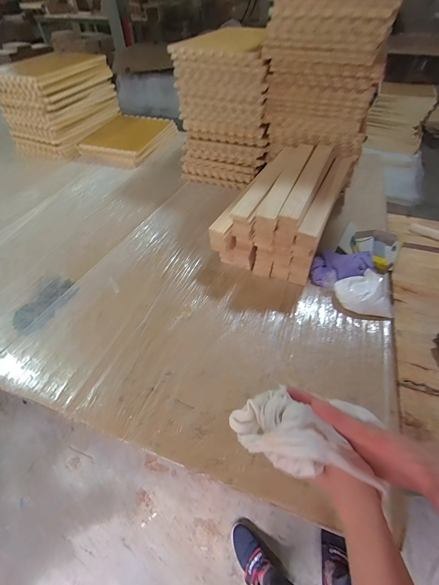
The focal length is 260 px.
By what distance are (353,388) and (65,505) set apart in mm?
1186

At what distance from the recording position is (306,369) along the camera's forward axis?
499 millimetres

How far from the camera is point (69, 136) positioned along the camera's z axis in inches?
40.18

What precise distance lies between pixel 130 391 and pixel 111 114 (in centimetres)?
121.7

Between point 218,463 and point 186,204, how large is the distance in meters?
0.81

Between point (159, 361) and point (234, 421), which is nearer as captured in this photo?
point (234, 421)

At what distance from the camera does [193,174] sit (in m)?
0.92

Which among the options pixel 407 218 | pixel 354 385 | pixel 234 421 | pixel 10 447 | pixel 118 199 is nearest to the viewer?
pixel 234 421

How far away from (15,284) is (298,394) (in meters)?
0.71

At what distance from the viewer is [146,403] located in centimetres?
46.6

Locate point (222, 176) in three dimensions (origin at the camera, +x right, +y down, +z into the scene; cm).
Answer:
(0.9, -39.2, 88.2)

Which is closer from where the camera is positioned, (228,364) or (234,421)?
(234,421)

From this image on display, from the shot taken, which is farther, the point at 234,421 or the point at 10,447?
the point at 10,447

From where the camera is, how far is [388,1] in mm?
479

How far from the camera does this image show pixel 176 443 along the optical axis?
425 mm

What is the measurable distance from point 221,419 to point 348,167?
0.74 metres

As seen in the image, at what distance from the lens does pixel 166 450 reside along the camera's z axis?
417mm

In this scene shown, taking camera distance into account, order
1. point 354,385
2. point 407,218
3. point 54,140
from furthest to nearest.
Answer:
point 54,140, point 407,218, point 354,385

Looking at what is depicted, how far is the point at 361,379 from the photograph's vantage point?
0.48m

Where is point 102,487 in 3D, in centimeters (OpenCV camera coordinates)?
(-46.4, 77.3, 103.6)

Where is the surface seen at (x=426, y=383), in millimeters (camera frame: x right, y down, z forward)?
(373, 163, 470)

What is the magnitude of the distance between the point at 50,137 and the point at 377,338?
4.228 feet

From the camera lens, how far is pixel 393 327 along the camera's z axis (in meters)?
0.55
